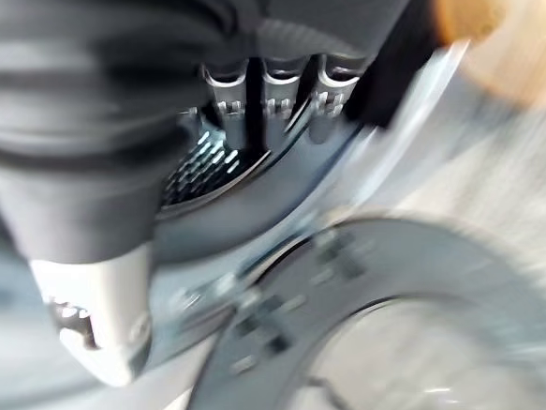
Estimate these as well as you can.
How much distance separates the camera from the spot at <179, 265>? 25.2 centimeters.
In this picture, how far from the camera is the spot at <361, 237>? 28.5 centimeters.
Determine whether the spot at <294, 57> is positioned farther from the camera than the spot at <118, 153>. Yes.
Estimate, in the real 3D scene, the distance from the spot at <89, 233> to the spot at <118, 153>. 2.0 centimeters.
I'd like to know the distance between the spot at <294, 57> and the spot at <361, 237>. 23.1 centimeters.
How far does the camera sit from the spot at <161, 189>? 7.3 centimeters.
